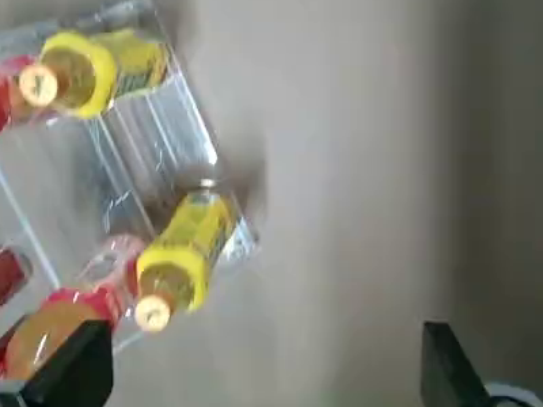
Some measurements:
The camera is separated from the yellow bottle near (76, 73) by 39.9 cm.
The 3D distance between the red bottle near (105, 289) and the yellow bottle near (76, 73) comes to 18.7 cm.
